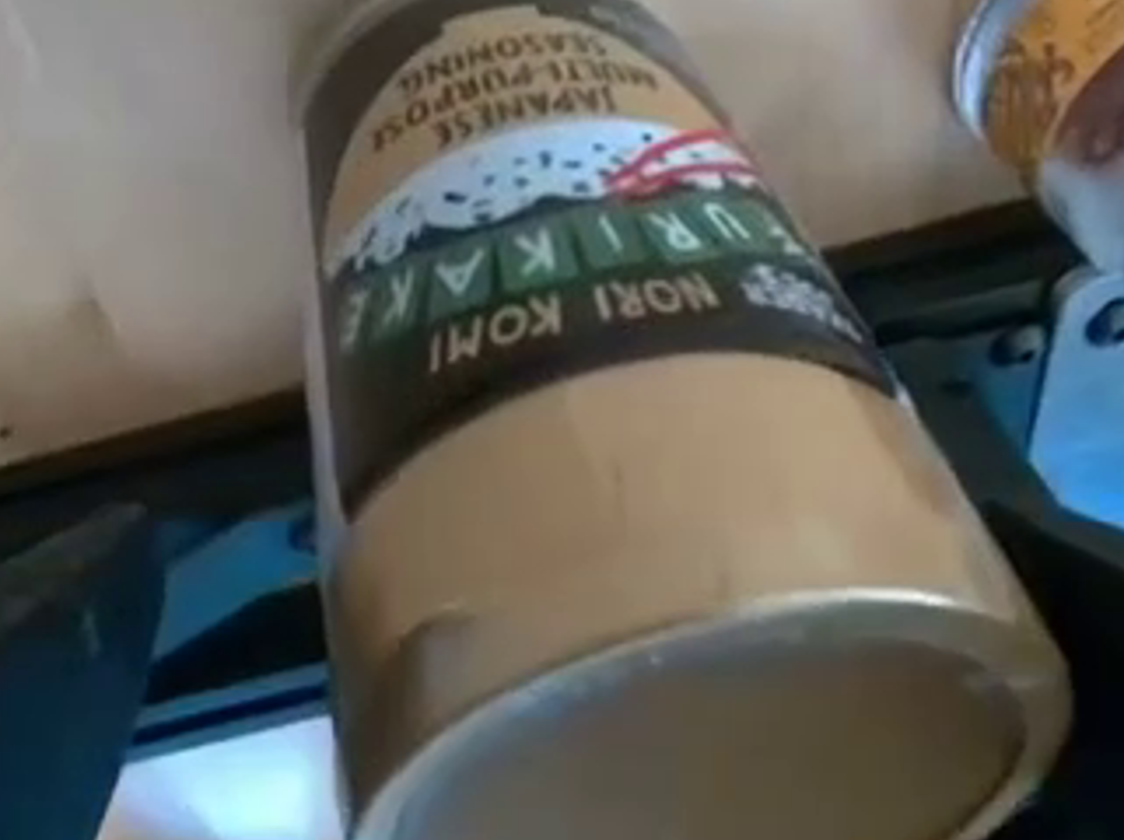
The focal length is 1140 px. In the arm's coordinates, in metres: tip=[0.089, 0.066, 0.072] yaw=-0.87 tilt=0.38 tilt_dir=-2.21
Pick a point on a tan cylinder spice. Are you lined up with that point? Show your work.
Tan cylinder spice: pixel (702, 698)
Spot straight below the gripper: (559, 558)
Error right in the image ≈ 0.006 m
Error up in the image ≈ 0.015 m (measured parallel to the ground, though from here the point appears below the landing spot)
Image right, in the arm's axes = (cos(yaw), sin(yaw)) = (cos(-0.87), sin(-0.87)) = (0.645, -0.764)
Image up, in the arm's axes = (-sin(yaw), cos(yaw)) = (0.764, 0.645)
Move = error right × image right + error up × image up = 0.006 × (0.645, -0.764) + 0.015 × (0.764, 0.645) = (0.015, 0.005) m
Goal = tip + move = (0.089, 0.066) + (0.015, 0.005) = (0.104, 0.071) m
Distance to move = √(0.015² + 0.005²) = 0.016 m
Lined up (within 0.02 m)? 0.016 < 0.02, so yes
